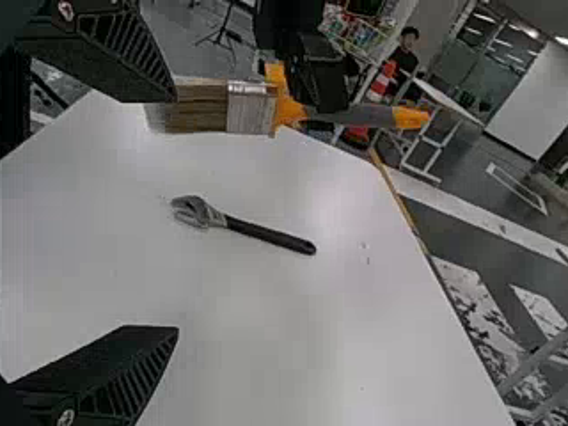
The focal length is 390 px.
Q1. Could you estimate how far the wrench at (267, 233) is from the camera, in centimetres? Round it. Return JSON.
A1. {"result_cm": 50}

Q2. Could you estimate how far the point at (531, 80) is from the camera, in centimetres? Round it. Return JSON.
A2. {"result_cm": 570}

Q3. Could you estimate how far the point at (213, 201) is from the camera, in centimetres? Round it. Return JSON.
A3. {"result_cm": 52}

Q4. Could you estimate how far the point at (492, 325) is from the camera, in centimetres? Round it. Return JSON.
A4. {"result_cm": 205}

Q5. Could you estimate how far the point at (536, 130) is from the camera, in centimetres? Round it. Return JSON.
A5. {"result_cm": 594}

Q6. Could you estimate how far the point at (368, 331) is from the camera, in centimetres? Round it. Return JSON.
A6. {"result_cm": 44}

